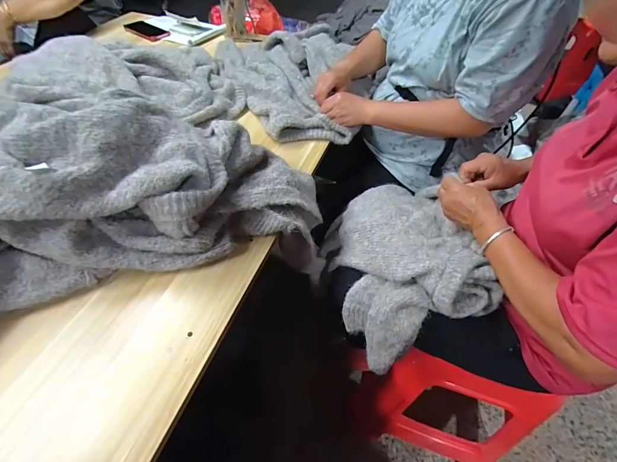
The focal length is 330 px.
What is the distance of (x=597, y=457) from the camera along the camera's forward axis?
955mm

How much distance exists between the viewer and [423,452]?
953 millimetres

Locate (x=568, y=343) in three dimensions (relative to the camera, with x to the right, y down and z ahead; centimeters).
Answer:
(29.5, 12.8, 38.0)

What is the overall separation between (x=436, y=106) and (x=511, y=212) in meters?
0.277

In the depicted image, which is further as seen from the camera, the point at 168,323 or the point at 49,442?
the point at 168,323

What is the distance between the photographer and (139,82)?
75.3 cm

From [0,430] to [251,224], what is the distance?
1.256 ft

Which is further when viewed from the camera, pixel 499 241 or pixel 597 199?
pixel 499 241

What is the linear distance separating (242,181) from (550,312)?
0.469 metres

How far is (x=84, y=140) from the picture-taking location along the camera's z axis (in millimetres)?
449

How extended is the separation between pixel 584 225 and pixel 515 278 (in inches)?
3.99

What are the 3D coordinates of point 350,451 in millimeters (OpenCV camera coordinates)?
(122, 640, 971)

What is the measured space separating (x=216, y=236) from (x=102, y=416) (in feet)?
0.851

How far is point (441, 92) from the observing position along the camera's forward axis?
726 millimetres

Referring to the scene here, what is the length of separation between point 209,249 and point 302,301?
0.604 metres

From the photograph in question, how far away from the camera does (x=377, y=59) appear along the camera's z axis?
87.8cm

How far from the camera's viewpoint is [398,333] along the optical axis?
54.5cm

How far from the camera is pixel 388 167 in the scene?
84.4 cm

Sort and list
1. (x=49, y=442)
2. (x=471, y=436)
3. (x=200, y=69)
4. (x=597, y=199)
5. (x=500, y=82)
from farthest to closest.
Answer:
(x=471, y=436), (x=200, y=69), (x=500, y=82), (x=597, y=199), (x=49, y=442)

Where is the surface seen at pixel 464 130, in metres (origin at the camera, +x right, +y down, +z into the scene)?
(0.328, -0.211, 0.700)

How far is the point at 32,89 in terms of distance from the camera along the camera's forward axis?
26.34 inches

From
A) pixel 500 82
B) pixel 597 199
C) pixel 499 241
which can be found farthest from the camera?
pixel 500 82

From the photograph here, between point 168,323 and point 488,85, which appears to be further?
point 488,85
